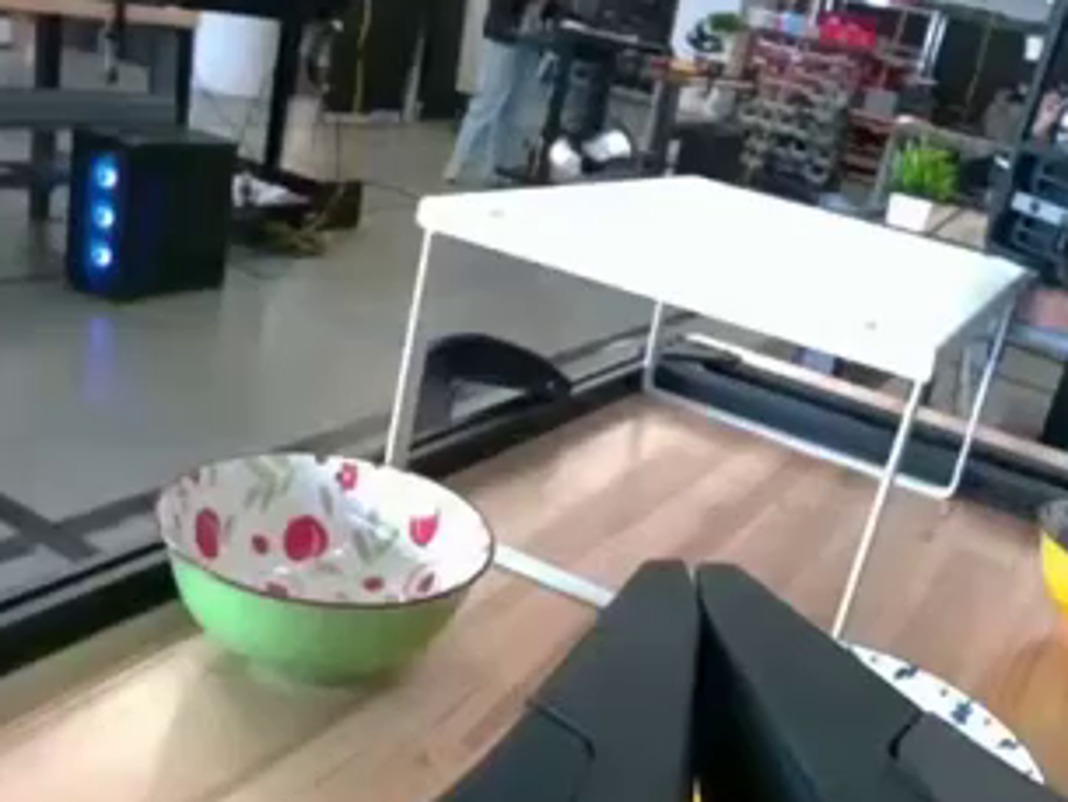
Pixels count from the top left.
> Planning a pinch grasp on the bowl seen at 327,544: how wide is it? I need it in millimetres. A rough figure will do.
About 109 mm
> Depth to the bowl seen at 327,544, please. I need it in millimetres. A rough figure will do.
About 458 mm
